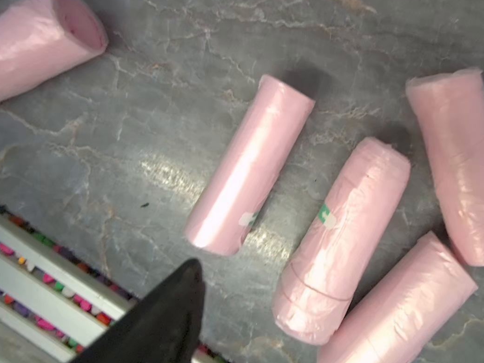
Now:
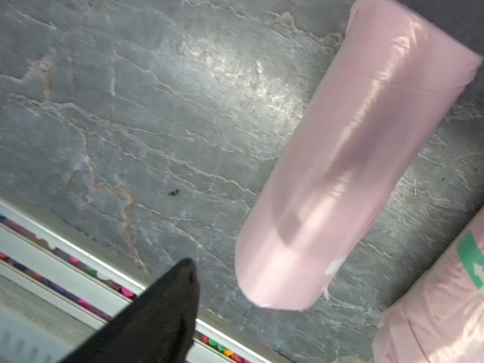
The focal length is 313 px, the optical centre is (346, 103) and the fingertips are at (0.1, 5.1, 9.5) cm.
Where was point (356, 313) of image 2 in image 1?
[265, 292]
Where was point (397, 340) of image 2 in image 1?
[284, 280]
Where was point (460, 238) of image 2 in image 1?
[321, 208]
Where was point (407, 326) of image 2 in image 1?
[290, 267]
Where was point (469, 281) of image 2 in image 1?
[319, 222]
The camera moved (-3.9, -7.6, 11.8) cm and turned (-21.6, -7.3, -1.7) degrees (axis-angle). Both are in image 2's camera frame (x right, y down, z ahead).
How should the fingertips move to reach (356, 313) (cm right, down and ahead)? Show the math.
Same point in image 1: (265, 292)
Lens distortion: small
Without the rotation = (265, 292) rotated by (21.6, 7.3, 1.7) degrees = (311, 152)
Disparity in y = 152 - 313 = -161 px
Pixels from centre = 152 - 103 = 49 px
Depth = (focal length · move down - pixels from centre · move ahead) / disparity = (313 · (-7.6) - 49 · 11.8) / (-161) = (-2378.8 - 578.2) / (-161) = -2957 / (-161) = 18.4 cm
Right of the camera ≈ 0.6 cm
Down from the camera ≈ 11.6 cm
From the fingertips = (right, down, depth) - fingertips = (0.6, 11.6, 18.4) - (0.1, 5.1, 9.5) = (0.5, 6.5, 8.9) cm
Is that point where the fingertips would close? no
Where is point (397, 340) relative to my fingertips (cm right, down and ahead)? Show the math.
Same point in image 1: (284, 280)
Lens distortion: small
Without the rotation = (284, 280) rotated by (21.6, 7.3, 1.7) degrees = (327, 144)
Disparity in y = 144 - 340 = -196 px
Pixels from centre = 144 - 103 = 41 px
Depth = (focal length · move down - pixels from centre · move ahead) / disparity = (313 · (-7.6) - 41 · 11.8) / (-196) = (-2378.8 - 483.8) / (-196) = -2862.6 / (-196) = 14.6 cm
Right of the camera ≈ 2.4 cm
Down from the camera ≈ 10.4 cm
From the fingertips = (right, down, depth) - fingertips = (2.4, 10.4, 14.6) - (0.1, 5.1, 9.5) = (2.3, 5.3, 5.1) cm
Is that point where the fingertips would close? no
